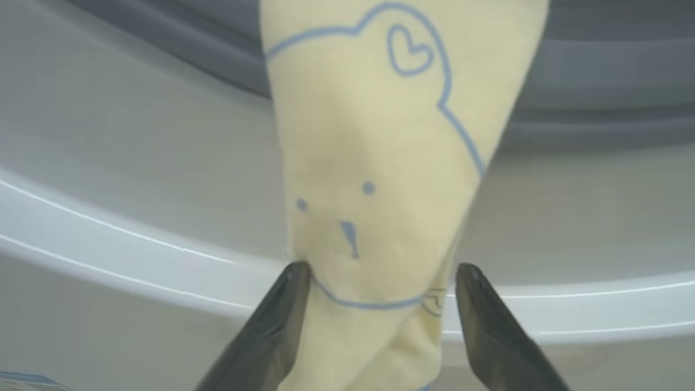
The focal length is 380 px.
1. So how far is the spot at column 536, row 375 from the spot at column 204, row 29?
Options: 3.5 inches | 2.4 inches
3.5 inches
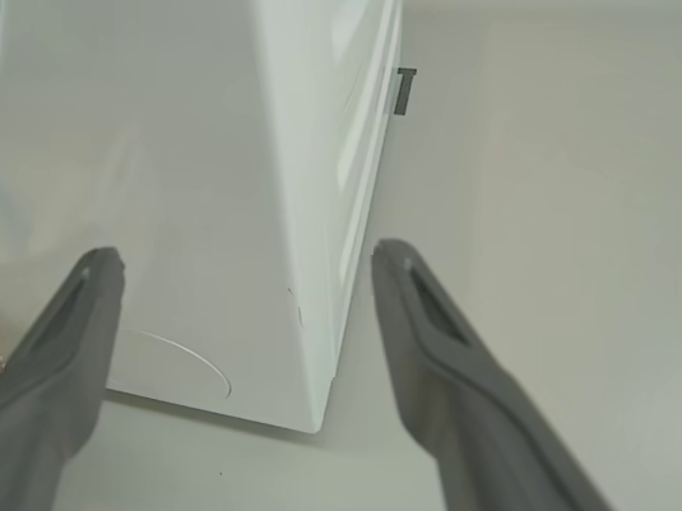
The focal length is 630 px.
2. So how far is the spot at column 264, row 102 from the spot at column 407, row 292?
Options: 4.9 inches | 12.4 inches | 7.8 inches
4.9 inches
